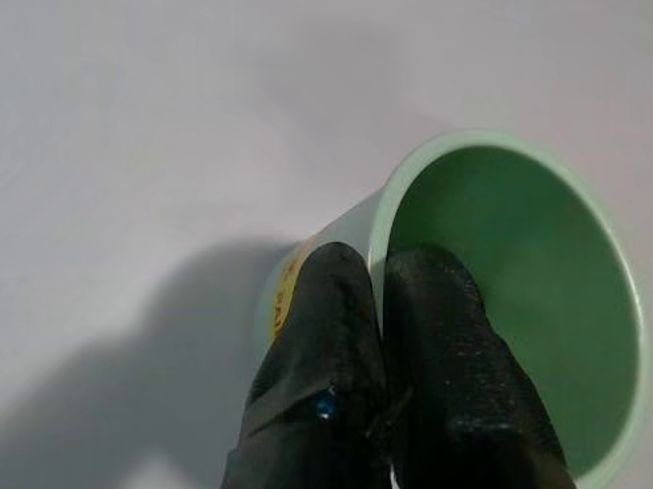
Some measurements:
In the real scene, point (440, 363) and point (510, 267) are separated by four inches, point to point.
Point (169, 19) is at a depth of seven inches.
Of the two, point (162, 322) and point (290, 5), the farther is point (290, 5).
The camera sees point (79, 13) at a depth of seven inches.
